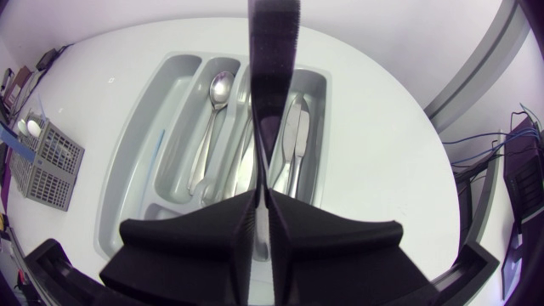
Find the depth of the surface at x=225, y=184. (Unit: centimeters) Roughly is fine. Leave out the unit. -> 25
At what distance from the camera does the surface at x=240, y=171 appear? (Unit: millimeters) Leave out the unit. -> 254
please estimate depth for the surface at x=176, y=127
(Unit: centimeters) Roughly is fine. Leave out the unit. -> 23
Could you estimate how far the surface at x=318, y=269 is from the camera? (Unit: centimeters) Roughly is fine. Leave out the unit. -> 4
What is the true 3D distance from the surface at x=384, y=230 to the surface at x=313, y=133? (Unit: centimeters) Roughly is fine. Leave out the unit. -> 24
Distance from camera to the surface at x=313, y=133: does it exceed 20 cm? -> Yes
